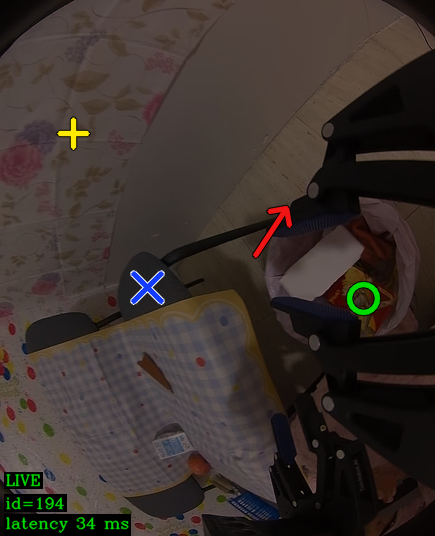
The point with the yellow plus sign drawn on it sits 24.2 centimeters from the camera.
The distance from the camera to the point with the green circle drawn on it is 29.8 centimeters.
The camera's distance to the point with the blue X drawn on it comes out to 30.6 centimeters.
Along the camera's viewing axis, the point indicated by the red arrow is 61.4 centimeters out.
